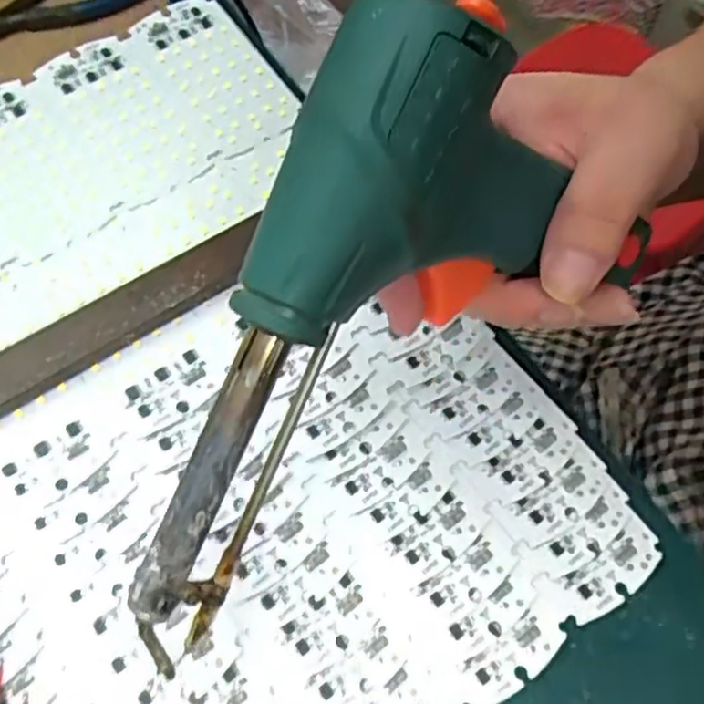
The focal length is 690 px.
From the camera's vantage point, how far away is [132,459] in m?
0.250

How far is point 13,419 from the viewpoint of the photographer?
0.248 meters

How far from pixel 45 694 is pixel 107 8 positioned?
1.150 feet

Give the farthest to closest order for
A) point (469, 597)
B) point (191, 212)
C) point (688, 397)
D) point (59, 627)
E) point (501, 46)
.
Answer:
1. point (688, 397)
2. point (191, 212)
3. point (469, 597)
4. point (59, 627)
5. point (501, 46)

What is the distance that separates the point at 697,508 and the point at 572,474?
0.235 feet

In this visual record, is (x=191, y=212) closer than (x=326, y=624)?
No

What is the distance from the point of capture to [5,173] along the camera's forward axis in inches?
11.21

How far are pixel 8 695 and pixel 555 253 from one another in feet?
0.726

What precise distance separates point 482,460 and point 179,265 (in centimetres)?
14.3

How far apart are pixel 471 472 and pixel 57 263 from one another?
0.188 m

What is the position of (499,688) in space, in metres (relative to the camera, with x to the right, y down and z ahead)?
(0.051, 0.118, 0.253)

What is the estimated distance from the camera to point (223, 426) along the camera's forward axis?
7.03 inches

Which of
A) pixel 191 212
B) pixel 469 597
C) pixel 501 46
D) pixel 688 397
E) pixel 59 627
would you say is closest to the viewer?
pixel 501 46

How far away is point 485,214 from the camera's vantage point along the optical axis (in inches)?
7.70

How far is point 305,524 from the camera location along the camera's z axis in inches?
10.15

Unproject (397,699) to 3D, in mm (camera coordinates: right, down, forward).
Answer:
(15, 120, 246)

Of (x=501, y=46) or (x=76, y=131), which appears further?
(x=76, y=131)

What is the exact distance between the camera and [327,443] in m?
0.266

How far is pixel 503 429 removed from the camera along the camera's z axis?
0.284 m

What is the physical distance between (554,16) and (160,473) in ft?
5.160

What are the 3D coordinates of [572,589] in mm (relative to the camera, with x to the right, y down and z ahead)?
(81, 88, 268)

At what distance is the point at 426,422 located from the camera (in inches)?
10.97
